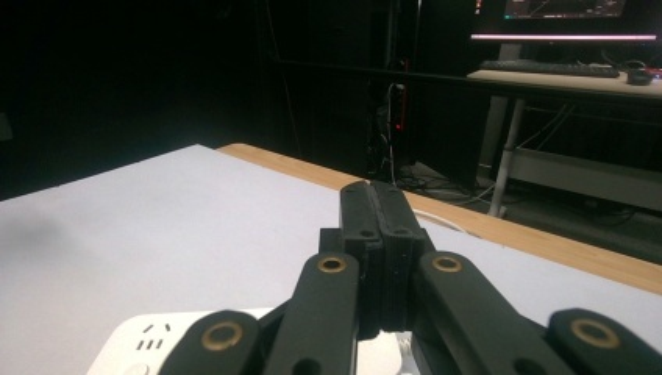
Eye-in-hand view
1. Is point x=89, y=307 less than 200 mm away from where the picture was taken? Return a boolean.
False
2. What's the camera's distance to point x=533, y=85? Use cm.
95.4 cm.
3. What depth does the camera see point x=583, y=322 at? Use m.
0.056 m.
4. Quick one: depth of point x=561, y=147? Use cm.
176.5 cm.
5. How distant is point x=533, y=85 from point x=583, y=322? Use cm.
109.1 cm.
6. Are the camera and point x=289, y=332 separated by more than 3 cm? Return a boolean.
True
